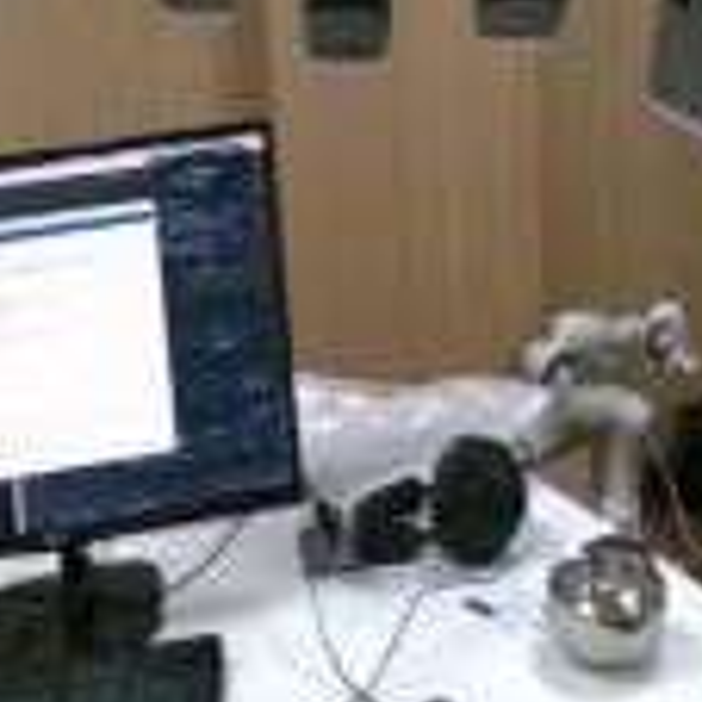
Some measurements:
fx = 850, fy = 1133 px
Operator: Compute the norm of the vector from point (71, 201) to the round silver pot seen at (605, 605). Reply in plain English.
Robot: It's about 62.8 cm.
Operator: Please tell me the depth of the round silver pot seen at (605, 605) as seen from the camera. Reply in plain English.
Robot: 80.6 cm or so.
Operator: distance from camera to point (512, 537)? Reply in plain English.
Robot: 99.8 cm, roughly.
